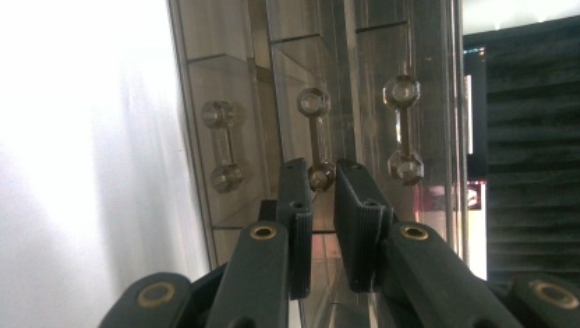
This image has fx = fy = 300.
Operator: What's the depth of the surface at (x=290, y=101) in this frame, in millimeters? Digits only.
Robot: 98
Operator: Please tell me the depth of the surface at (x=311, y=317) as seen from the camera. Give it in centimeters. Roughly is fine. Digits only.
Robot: 11
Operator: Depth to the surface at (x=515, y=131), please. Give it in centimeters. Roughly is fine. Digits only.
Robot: 137
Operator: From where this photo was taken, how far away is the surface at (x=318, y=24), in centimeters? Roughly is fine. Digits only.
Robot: 9
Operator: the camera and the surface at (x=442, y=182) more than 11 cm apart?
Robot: Nope
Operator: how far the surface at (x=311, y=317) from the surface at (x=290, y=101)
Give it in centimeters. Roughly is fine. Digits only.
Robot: 8
